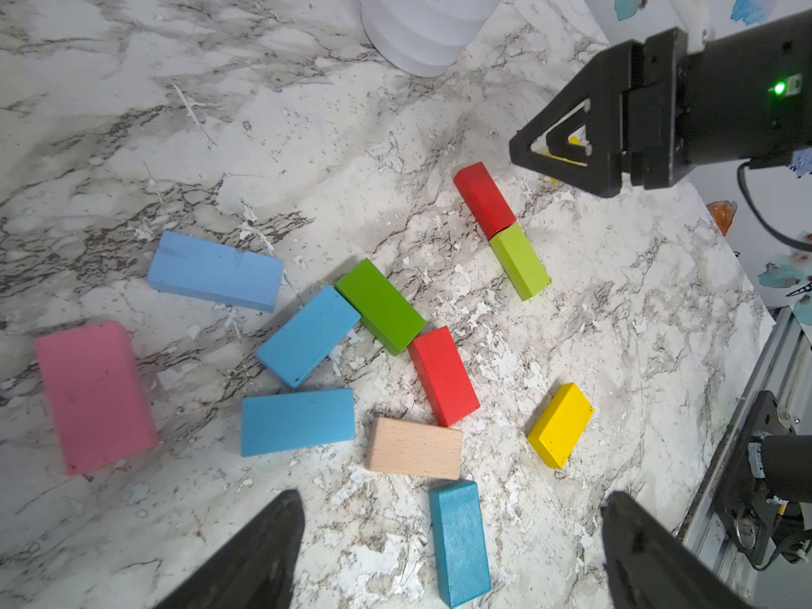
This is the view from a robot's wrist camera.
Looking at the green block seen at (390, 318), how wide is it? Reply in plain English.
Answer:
The green block seen at (390, 318): about 31 mm.
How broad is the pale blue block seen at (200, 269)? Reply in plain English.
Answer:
About 30 mm, judging by the image.
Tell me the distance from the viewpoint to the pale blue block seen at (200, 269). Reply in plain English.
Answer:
Depth: 188 mm.
